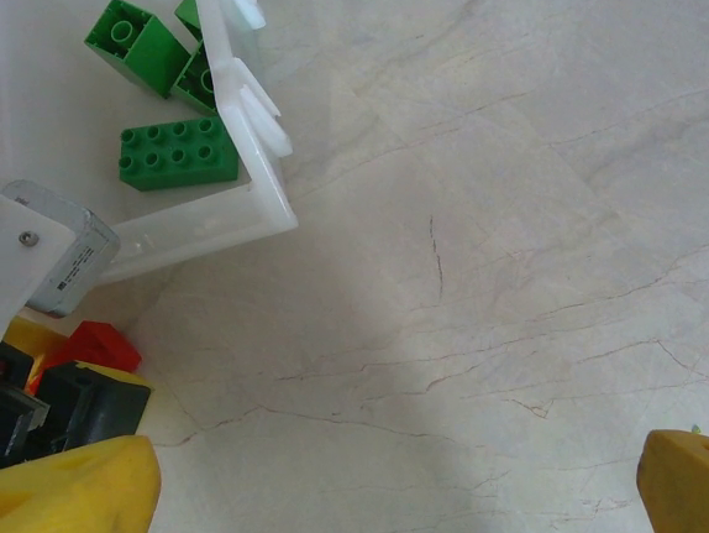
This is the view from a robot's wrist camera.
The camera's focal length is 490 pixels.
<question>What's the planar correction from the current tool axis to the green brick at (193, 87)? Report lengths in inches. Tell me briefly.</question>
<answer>Approximately 4.6 in to the left and 1.9 in up.</answer>
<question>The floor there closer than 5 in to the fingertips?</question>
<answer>no</answer>
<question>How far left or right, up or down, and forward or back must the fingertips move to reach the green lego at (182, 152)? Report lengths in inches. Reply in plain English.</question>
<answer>4.7 in to the left, 0.6 in up and 8.1 in forward in the gripper frame.</answer>
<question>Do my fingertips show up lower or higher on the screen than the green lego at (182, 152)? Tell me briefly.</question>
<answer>In the frame, the fingertips appear lower than the green lego at (182, 152).</answer>
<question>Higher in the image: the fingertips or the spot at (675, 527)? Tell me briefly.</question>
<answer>The fingertips are higher in the image.</answer>
